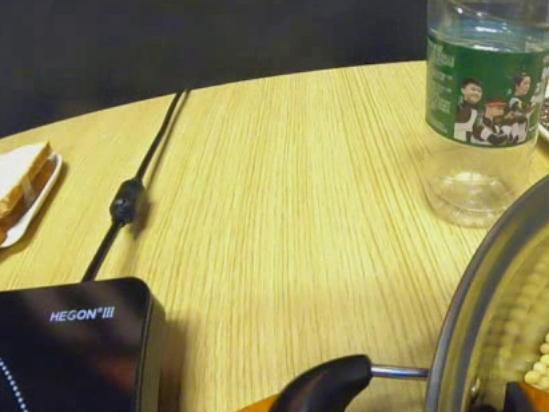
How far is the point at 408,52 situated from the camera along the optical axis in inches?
19.01

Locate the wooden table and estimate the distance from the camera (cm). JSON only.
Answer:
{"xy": [290, 181], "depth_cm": 29.2}

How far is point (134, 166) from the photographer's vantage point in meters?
0.355

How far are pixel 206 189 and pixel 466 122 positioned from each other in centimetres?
18.6

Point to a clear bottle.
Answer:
(490, 48)

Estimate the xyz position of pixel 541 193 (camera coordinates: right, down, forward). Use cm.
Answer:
(9.2, -0.5, 12.7)

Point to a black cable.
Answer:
(130, 193)

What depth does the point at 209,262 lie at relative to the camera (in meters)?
0.243

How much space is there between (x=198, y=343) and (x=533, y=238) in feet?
0.523

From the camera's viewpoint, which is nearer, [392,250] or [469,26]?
[469,26]

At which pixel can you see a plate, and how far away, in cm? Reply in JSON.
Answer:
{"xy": [36, 216], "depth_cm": 32.6}

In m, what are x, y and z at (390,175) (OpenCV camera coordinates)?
(0.077, -0.023, 0.277)

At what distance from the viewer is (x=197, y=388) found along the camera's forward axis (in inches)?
6.99

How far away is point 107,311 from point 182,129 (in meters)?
0.265

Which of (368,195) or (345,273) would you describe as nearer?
(345,273)

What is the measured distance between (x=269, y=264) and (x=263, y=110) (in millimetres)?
215

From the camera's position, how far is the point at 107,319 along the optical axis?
16.1 centimetres

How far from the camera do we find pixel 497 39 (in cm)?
15.8

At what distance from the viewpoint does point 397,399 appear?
0.157 m

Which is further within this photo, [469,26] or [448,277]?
[448,277]

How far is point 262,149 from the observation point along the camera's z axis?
335 millimetres
